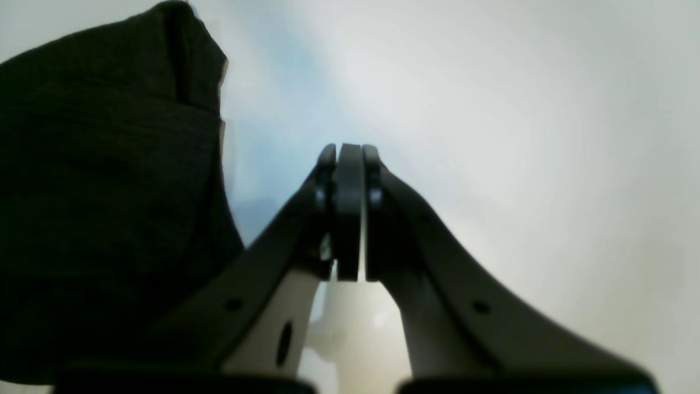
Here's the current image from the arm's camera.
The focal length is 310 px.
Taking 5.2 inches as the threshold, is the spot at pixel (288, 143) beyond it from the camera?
Yes

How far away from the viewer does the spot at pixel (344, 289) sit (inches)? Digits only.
8.0

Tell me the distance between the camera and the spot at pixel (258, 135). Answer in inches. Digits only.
7.8

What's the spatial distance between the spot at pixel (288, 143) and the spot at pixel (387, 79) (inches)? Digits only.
2.9

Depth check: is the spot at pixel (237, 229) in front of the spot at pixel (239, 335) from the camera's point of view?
No

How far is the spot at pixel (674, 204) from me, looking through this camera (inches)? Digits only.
7.5

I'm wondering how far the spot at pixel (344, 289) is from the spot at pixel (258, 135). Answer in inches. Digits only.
4.5

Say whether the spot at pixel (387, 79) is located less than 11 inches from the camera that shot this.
Yes

